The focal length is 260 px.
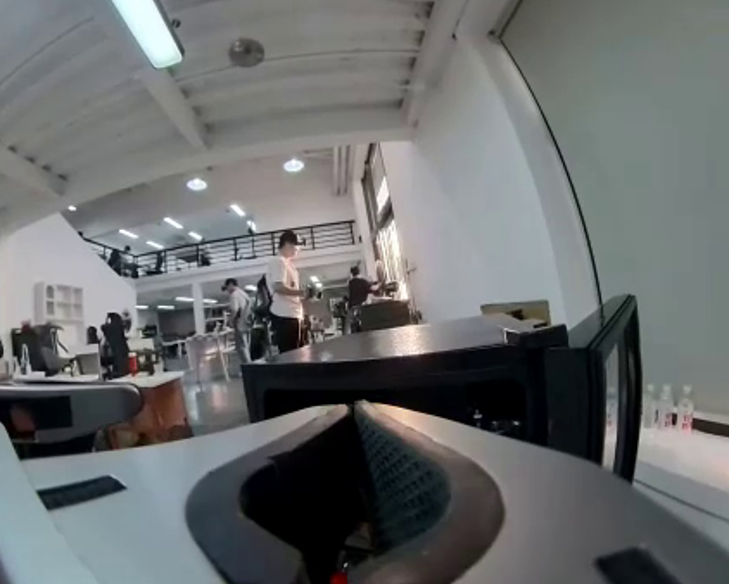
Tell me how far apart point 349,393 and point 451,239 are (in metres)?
2.098

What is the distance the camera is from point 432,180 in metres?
2.310

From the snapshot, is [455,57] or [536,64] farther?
[455,57]

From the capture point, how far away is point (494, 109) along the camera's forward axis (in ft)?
4.110

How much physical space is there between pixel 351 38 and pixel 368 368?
232.9 centimetres

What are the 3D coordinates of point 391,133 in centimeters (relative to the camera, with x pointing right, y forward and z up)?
(28.9, 242.8, 161.6)

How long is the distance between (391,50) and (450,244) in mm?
1723

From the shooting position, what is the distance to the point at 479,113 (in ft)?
4.598

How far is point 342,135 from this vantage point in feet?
7.627

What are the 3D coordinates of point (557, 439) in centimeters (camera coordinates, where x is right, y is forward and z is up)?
(16.6, 18.5, -12.9)

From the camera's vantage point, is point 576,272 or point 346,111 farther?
point 346,111

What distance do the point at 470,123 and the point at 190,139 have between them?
239.5cm

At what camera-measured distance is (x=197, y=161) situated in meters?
2.133

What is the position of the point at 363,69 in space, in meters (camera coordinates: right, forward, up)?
(0.014, 1.832, 1.904)

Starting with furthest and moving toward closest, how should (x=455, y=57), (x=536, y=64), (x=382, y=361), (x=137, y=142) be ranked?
(x=137, y=142), (x=455, y=57), (x=536, y=64), (x=382, y=361)

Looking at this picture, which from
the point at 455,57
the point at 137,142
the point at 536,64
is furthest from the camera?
the point at 137,142

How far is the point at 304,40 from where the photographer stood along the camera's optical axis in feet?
4.703

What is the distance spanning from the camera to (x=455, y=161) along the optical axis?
6.058ft

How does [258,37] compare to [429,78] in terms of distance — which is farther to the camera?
[429,78]

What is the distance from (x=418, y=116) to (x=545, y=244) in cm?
190.7

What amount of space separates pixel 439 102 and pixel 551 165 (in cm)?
120.1

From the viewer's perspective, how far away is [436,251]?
8.387ft

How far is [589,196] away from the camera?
104.1 cm
